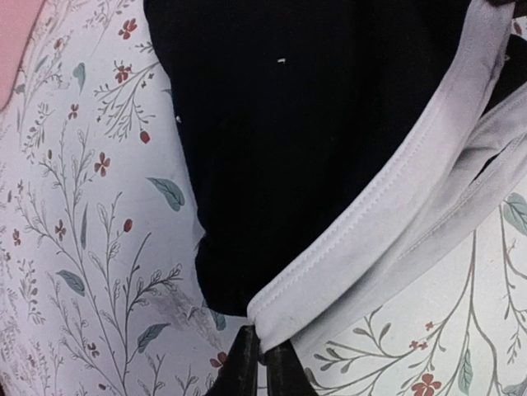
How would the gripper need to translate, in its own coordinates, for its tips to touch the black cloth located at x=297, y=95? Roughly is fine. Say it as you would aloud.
Right one inch, up three inches, forward two inches.
